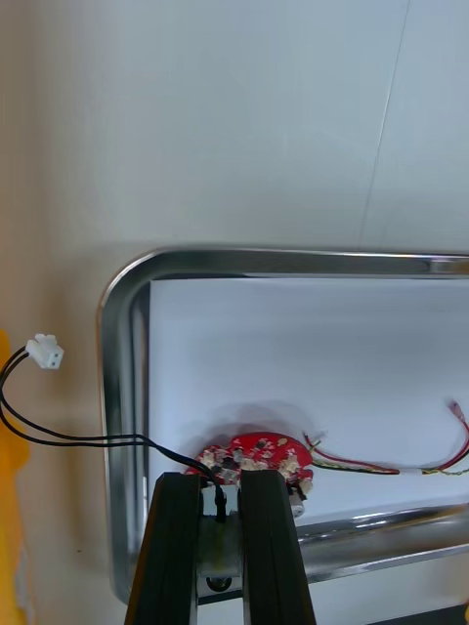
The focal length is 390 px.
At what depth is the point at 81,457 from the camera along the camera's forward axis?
0.240 metres

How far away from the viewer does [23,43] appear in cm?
16.1

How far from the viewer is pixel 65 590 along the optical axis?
280 mm

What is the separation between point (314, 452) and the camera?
0.918ft

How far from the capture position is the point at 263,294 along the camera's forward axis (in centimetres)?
22.4

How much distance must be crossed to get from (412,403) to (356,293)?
0.360 feet

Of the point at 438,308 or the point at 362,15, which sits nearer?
the point at 362,15

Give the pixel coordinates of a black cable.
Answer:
(79, 438)

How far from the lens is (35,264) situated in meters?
0.194

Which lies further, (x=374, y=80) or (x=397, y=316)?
(x=397, y=316)

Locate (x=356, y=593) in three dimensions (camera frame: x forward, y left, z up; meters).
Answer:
(0.365, -0.126, -0.279)

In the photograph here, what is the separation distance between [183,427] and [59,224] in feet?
0.466

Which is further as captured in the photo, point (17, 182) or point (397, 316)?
point (397, 316)

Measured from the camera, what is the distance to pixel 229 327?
0.227 meters

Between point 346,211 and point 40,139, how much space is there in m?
0.161

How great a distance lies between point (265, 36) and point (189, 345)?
16.2 centimetres

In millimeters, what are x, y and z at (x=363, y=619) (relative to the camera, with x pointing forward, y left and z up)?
(384, -141, -321)

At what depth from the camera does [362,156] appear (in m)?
0.208
